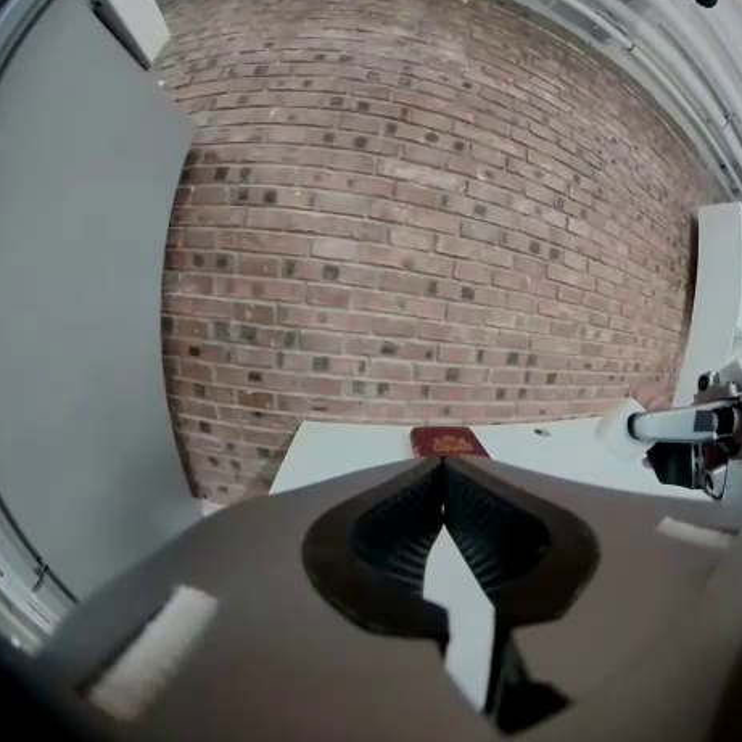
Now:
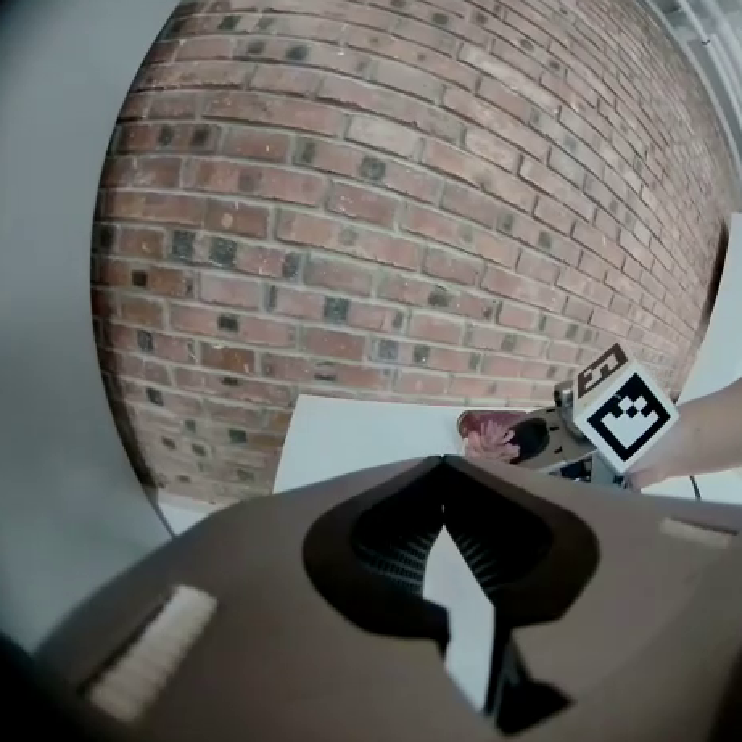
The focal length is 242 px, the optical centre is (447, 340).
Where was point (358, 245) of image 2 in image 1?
[329, 322]
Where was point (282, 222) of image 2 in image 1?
[281, 314]
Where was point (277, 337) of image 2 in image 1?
[285, 383]
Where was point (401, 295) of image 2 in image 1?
[362, 350]
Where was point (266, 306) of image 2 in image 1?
[277, 365]
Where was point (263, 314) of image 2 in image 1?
[275, 370]
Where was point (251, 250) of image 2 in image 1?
[265, 331]
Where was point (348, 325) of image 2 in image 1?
[329, 373]
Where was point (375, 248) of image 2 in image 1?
[340, 322]
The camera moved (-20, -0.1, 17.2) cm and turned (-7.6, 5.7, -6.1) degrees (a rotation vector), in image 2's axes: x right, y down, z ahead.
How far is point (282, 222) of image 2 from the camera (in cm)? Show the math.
Same point in image 1: (281, 314)
Lens distortion: too large to triangulate
Depth by eye ≈ 30.8 cm
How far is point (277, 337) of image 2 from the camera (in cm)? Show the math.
Same point in image 1: (285, 383)
Lens distortion: too large to triangulate
Depth by eye ≈ 36.2 cm
